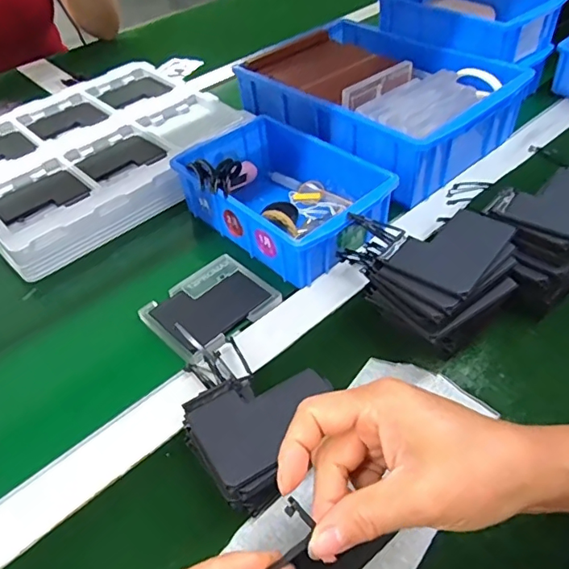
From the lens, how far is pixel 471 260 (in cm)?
38.2

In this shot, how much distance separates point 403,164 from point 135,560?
1.326 feet

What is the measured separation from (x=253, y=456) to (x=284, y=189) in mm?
338

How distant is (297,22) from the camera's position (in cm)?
108.0

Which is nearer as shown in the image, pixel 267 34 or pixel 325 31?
pixel 325 31

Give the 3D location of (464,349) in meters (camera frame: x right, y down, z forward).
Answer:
(0.143, 0.052, 0.410)

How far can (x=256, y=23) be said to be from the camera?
3.593 feet

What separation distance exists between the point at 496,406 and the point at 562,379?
0.06 meters

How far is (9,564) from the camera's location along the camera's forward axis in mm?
320

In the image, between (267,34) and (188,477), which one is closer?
(188,477)

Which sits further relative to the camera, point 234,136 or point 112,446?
point 234,136

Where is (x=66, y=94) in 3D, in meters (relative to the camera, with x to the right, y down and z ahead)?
(-0.293, -0.255, 0.693)

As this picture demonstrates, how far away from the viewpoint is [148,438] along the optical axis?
37.0cm

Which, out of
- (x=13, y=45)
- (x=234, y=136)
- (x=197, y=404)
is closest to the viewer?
(x=197, y=404)

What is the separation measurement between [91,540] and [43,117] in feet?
1.79

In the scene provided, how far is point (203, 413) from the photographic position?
0.34 meters

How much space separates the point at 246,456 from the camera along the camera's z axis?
1.028 feet

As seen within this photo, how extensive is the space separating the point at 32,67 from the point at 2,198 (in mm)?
445

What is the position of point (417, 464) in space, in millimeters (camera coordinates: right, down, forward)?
(59, 79, 228)

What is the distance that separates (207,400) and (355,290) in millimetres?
178

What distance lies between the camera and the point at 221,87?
2.187 ft

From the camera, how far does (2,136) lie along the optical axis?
0.63 meters

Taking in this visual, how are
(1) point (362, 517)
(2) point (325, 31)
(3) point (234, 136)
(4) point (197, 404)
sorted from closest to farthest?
(1) point (362, 517) < (4) point (197, 404) < (3) point (234, 136) < (2) point (325, 31)
